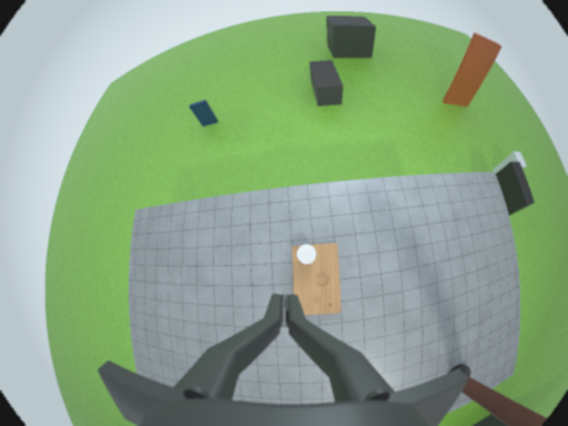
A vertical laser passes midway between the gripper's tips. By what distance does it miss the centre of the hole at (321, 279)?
3.4 cm

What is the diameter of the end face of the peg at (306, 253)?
3.9 cm

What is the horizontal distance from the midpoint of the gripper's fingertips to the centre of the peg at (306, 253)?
6.7 cm

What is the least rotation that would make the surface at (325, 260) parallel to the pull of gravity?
90°

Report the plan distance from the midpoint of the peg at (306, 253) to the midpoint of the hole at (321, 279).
6.4 cm

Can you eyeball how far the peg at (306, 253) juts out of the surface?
3.5 cm

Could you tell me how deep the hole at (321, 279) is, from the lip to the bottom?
0.6 cm

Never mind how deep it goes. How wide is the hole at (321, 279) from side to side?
3.1 cm

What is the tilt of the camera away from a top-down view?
20°

